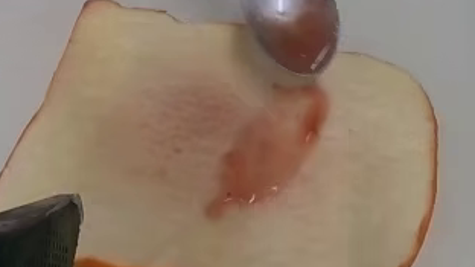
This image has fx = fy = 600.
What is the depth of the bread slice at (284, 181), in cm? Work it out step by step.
Physical size ≈ 12.9 cm
Endpoints: (31, 122), (430, 216)
Size in pixels = √((430 - 31)² + (216 - 122)²) = 410 px
Distance = focal length × physical size / size in pixels = 600 × 12.9 / 410 = 18.9 cm
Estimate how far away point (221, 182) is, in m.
0.184
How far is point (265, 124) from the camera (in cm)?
19.6
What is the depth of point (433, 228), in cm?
18.8
